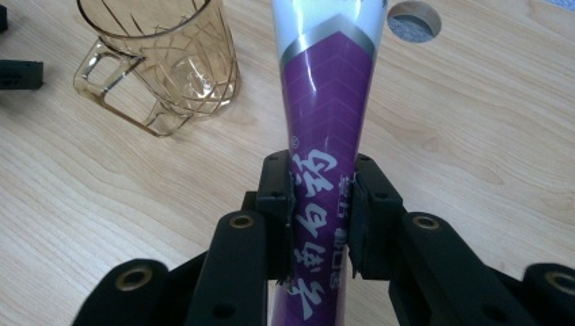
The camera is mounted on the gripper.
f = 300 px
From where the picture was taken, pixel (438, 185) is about 22.3 cm away.
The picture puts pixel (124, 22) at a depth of 19.7 cm.
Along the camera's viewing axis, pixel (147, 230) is 21.7 cm out.
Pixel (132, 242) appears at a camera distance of 21.4 cm.
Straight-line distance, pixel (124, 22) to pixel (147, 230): 14.6 cm.
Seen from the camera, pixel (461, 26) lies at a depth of 26.9 cm.
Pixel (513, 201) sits 21.7 cm from the camera.
